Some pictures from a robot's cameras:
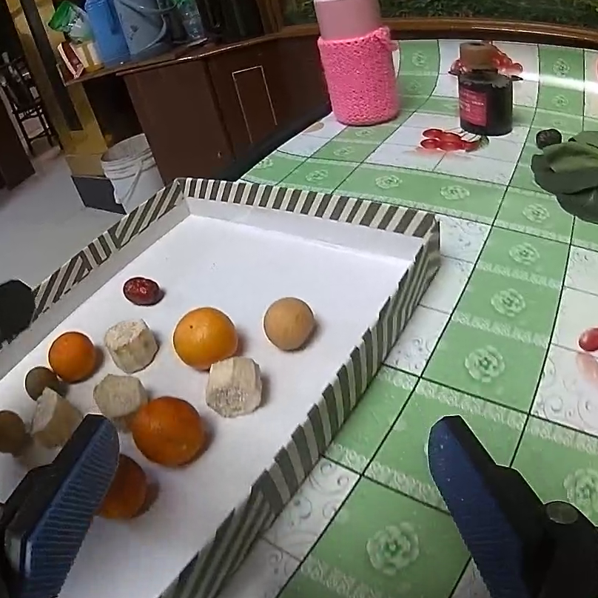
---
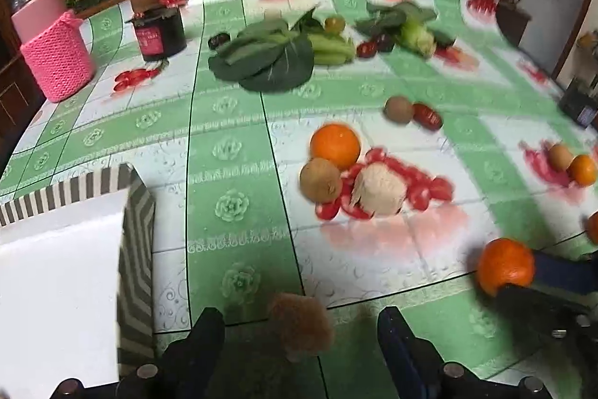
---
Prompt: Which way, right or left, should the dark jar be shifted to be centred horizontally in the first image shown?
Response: left

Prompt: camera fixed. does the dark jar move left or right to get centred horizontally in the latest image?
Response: right

